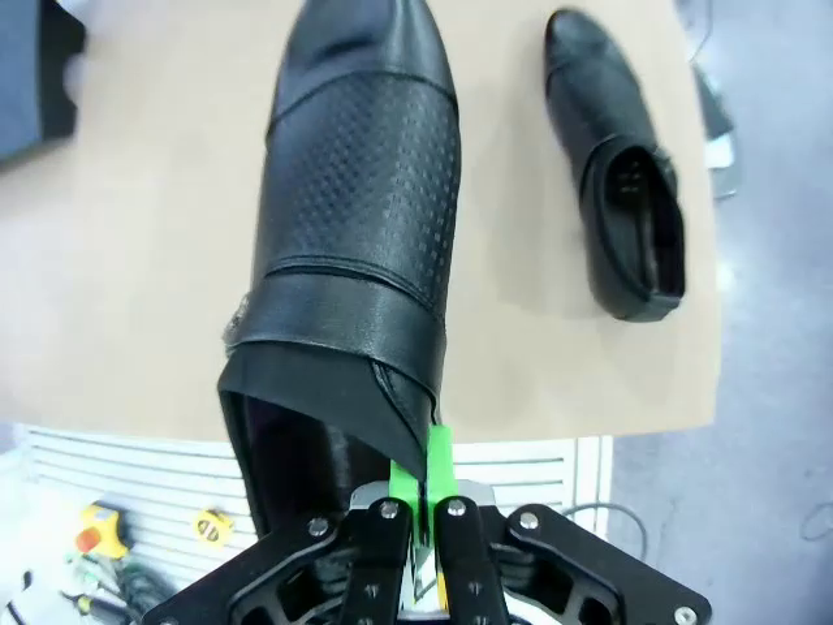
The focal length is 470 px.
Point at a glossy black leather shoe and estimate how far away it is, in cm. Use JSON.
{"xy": [331, 378], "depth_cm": 11.5}
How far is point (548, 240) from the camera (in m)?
0.389
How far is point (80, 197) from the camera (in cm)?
45.1
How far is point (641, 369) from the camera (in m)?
0.389
